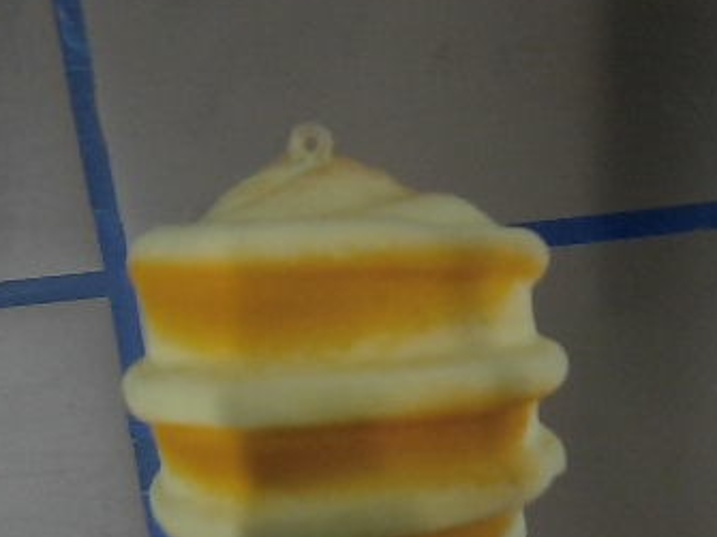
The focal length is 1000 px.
Need depth of the spot at column 506, row 255 from the camera. In centimetres, please. A rough figure will do.

13 centimeters

Distance between the spot at column 379, row 471 and the spot at column 349, row 390 please
In centimetres, please. A rough figure will do.

1 centimeter

I'd like the distance from the camera to the spot at column 379, row 471. In centimetres, please. A rough figure will do.

13 centimeters

Depth reading at the spot at column 349, row 390 (centimetres)? A rough figure will do.

12 centimeters

Checking: how far is the spot at column 285, row 313 from the spot at column 506, row 255 (centimetres)? A rough figure will do.

3 centimeters

